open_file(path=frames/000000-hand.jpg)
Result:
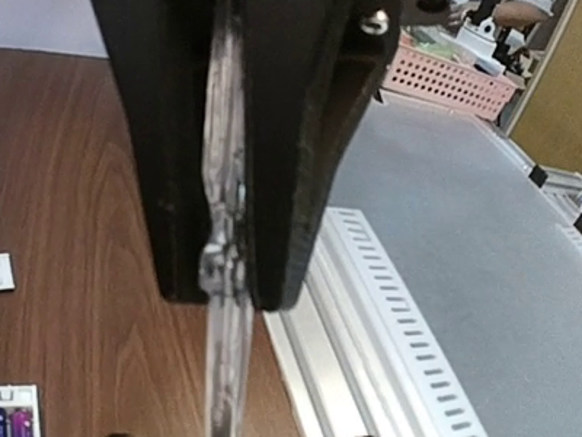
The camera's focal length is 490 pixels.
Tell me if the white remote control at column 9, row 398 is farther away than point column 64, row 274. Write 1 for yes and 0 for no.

0

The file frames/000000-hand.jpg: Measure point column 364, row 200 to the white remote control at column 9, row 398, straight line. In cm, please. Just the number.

35.9

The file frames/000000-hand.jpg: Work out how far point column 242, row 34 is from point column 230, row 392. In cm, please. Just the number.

6.1

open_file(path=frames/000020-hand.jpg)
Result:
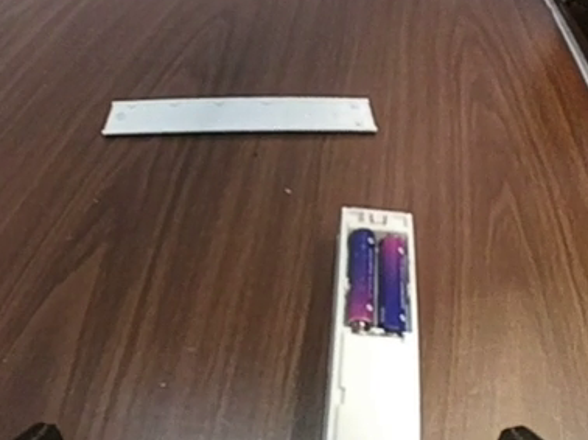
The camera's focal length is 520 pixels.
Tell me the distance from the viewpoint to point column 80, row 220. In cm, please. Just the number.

23.3

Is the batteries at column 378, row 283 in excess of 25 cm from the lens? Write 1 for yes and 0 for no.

0

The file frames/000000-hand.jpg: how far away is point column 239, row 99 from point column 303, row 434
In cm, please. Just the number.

22.7

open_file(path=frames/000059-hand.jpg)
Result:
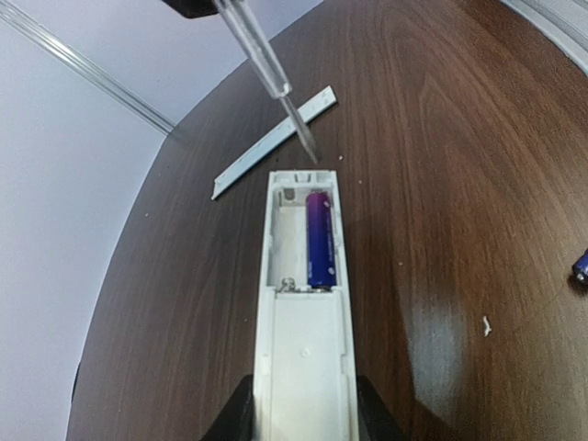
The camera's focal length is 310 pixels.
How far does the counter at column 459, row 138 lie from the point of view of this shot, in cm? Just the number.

13.6

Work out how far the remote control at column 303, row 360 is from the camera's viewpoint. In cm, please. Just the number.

8.3

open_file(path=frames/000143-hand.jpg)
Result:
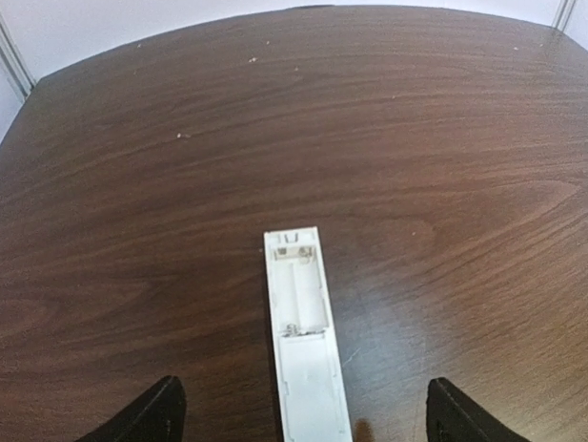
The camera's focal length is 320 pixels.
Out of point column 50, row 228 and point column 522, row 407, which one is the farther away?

point column 50, row 228

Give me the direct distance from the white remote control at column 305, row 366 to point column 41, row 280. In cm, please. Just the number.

20.3

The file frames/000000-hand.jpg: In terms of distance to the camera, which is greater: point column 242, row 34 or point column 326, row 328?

point column 326, row 328

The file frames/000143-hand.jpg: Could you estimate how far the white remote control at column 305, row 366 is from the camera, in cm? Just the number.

13.4

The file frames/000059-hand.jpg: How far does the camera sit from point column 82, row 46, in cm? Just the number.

55.4

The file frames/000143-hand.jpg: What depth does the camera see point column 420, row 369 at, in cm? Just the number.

14.9

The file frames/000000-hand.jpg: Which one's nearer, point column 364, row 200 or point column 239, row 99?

point column 239, row 99

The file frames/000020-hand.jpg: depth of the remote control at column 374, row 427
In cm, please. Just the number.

15.4

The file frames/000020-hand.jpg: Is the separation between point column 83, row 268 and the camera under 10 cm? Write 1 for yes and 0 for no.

0

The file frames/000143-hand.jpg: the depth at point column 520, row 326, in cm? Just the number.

15.5

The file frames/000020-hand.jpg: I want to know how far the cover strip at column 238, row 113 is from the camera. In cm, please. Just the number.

28.7

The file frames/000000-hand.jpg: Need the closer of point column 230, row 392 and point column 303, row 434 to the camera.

point column 230, row 392

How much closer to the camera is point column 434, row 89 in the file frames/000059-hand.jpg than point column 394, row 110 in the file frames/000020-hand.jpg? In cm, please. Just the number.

13.5

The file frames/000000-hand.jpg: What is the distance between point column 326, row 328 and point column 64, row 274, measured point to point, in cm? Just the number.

17.4

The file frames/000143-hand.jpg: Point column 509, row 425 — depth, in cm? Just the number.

12.4

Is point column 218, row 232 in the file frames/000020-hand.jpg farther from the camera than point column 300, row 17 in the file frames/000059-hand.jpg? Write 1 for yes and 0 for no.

0

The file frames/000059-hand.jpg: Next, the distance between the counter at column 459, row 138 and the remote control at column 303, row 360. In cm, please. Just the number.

12.5

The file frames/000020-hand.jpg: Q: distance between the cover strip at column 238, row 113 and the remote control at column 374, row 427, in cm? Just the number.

19.0

